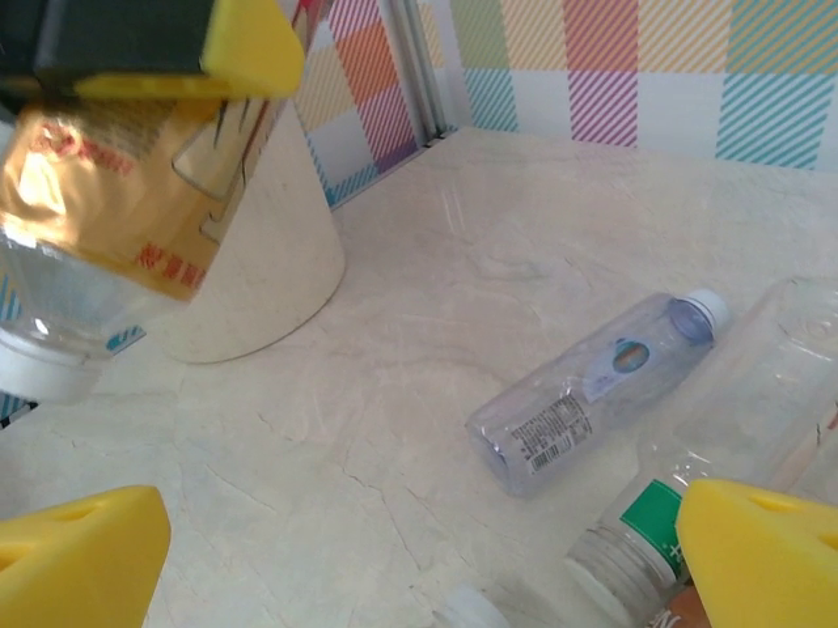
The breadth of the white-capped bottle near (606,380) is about 5.5 centimeters.
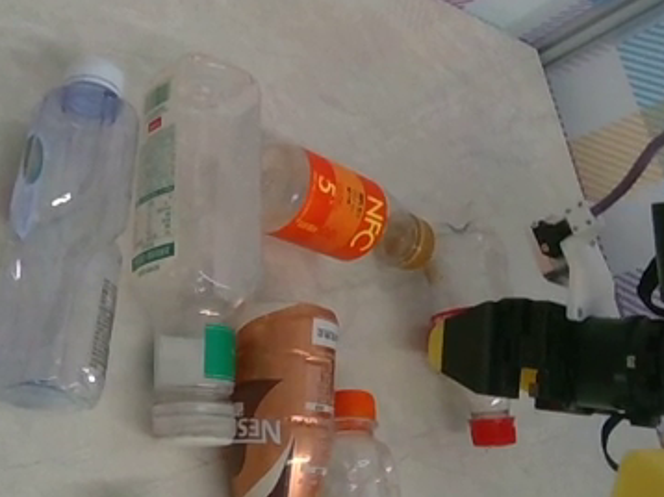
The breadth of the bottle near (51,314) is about 5.2 centimeters.
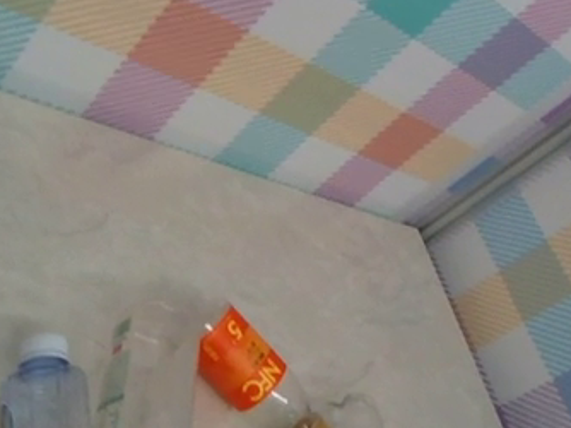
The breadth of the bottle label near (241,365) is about 7.2 centimeters.
